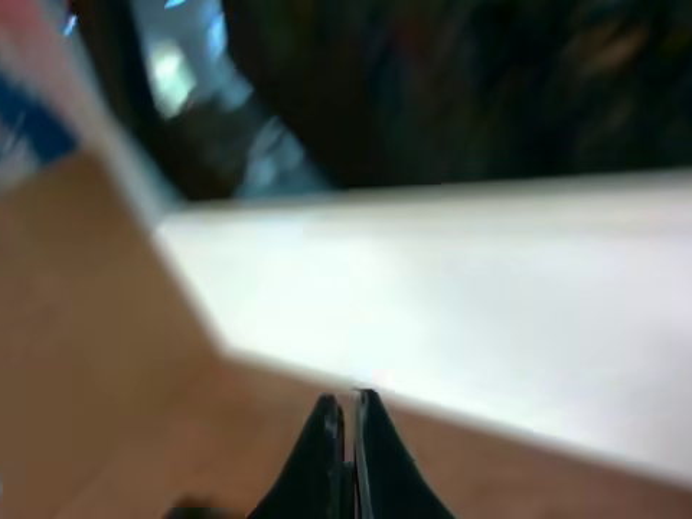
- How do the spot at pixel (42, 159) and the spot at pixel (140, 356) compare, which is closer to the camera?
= spot at pixel (42, 159)
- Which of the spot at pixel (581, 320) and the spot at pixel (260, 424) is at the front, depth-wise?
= spot at pixel (581, 320)
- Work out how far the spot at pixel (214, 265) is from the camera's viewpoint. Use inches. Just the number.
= 37.6
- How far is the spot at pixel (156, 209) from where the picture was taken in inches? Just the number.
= 39.1
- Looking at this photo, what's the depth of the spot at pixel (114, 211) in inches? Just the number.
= 37.5
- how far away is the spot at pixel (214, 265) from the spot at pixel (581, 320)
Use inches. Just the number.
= 27.3
